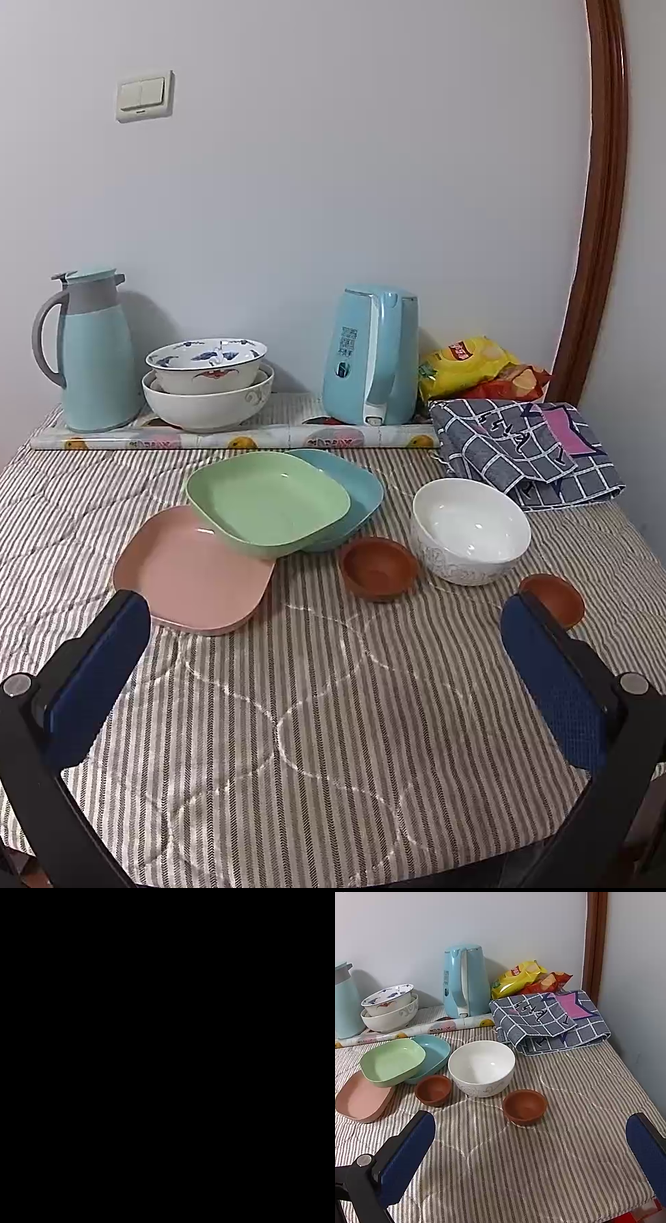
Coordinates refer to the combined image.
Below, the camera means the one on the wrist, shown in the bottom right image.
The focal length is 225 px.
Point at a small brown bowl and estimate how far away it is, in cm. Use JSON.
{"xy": [525, 1106], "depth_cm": 37.7}
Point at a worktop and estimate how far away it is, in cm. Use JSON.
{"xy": [526, 1183], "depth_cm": 27.5}
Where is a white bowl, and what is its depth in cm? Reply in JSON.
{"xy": [482, 1068], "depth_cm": 43.9}
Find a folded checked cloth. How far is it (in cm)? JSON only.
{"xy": [548, 1019], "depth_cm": 55.6}
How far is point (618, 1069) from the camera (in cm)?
46.9
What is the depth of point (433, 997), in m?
0.71
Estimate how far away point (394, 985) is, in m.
0.65
